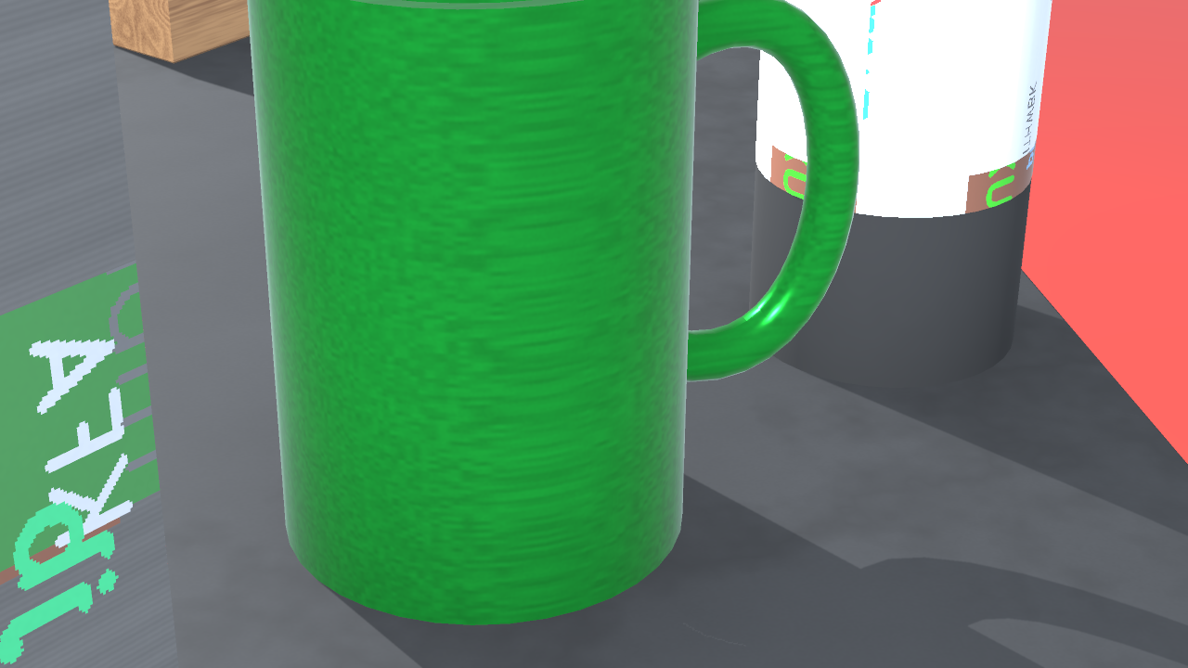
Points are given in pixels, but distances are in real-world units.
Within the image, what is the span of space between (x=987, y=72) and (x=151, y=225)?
0.713 feet

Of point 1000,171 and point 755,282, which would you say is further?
point 755,282

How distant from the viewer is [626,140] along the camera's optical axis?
1.086 ft

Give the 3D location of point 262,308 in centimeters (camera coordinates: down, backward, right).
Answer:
(-0.6, -47.3, -7.7)

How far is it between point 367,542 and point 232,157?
0.220 metres

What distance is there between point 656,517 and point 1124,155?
274.9 centimetres

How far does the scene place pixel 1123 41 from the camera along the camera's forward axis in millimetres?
3450

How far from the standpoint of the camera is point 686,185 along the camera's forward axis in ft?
1.159

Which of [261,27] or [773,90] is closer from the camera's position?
[261,27]

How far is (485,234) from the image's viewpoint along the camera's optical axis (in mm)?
328

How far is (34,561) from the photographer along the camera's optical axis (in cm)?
18.2

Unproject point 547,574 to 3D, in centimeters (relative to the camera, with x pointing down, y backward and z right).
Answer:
(4.2, -36.0, -0.8)

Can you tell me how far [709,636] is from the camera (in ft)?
1.179

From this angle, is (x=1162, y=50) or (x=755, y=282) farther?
(x=1162, y=50)

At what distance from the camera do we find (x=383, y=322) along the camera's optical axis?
0.338m

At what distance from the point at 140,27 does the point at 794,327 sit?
11.87 inches

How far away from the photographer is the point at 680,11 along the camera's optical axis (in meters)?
0.334

